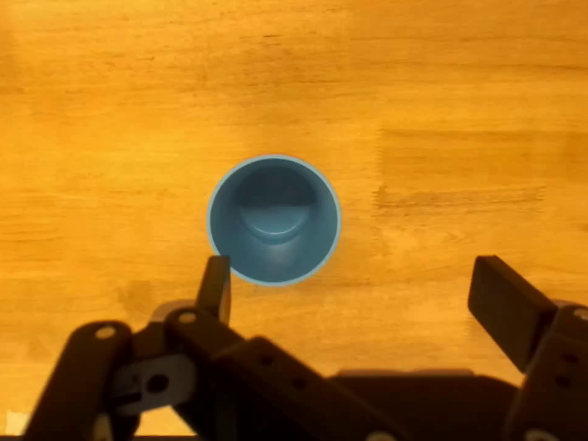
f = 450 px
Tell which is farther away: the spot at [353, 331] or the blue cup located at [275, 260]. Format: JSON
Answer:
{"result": "spot at [353, 331]"}
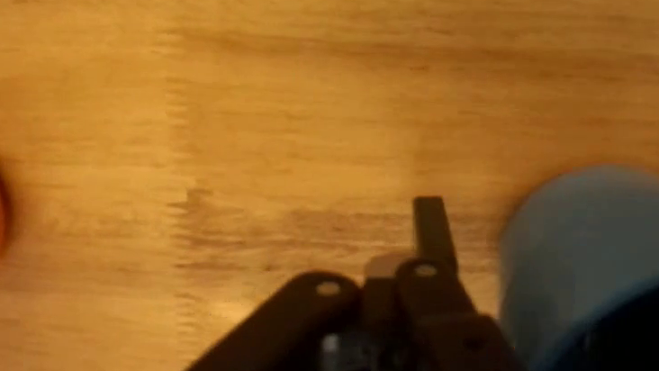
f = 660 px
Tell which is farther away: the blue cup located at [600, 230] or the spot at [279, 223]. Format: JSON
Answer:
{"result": "spot at [279, 223]"}
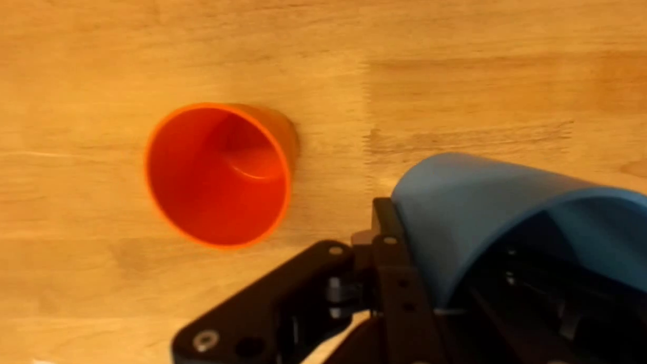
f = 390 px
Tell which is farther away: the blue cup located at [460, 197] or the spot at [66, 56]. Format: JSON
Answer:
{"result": "spot at [66, 56]"}
